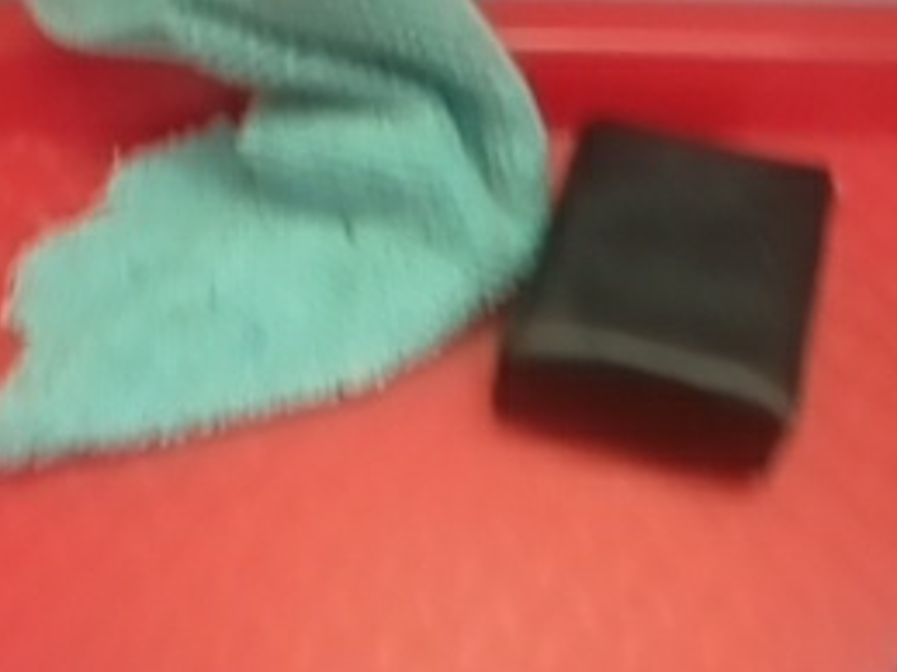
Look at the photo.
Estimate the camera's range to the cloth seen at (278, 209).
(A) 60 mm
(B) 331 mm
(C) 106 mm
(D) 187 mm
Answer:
(D) 187 mm
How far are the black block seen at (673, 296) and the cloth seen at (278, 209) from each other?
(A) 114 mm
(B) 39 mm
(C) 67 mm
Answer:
(C) 67 mm
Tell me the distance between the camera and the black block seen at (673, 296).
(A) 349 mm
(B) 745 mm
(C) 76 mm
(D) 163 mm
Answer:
(D) 163 mm
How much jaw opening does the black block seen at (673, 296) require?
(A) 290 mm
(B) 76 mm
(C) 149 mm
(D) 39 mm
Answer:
(D) 39 mm
